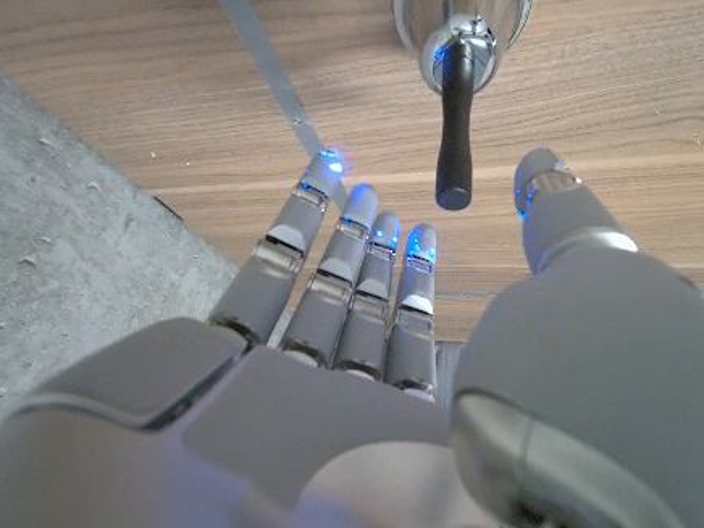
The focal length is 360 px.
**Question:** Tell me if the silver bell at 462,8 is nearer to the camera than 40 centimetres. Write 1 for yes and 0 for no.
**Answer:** 1

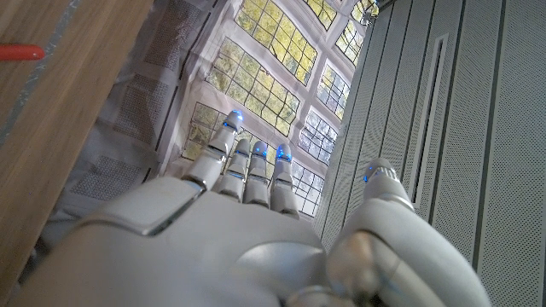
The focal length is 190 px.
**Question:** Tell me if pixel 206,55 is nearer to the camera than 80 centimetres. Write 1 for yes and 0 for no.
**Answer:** 1

